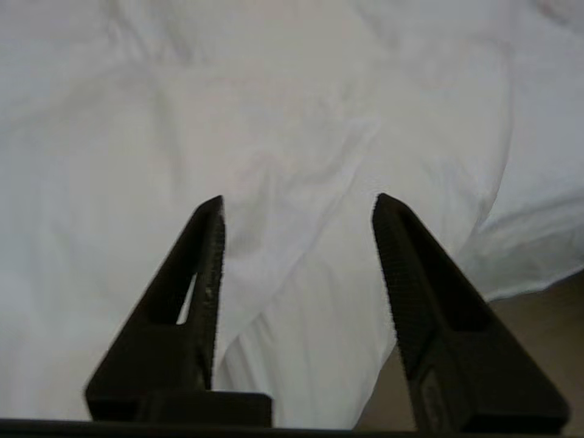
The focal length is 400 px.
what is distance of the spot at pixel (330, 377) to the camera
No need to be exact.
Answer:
40 cm
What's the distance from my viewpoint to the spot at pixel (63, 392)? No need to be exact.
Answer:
33 cm
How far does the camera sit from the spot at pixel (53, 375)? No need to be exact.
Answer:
33 cm
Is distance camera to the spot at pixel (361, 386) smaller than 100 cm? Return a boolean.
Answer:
true
